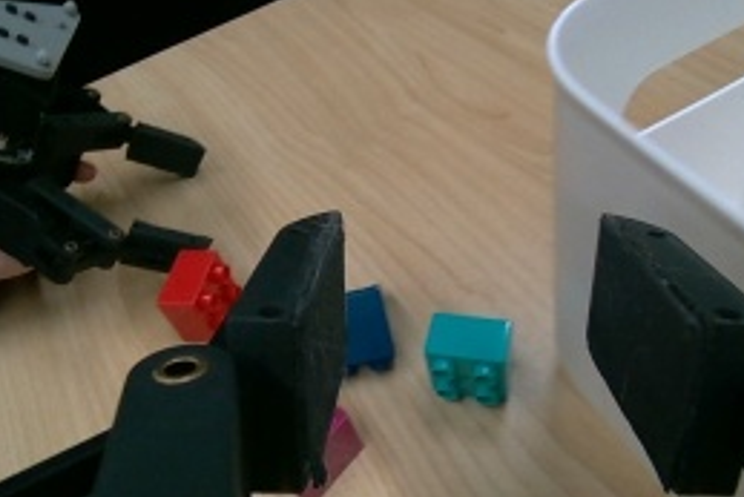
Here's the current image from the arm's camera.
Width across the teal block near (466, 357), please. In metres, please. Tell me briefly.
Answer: I'd put it at 0.030m.
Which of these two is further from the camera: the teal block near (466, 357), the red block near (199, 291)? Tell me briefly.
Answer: The red block is farther.
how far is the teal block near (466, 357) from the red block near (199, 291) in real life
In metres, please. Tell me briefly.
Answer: It's about 0.124m.
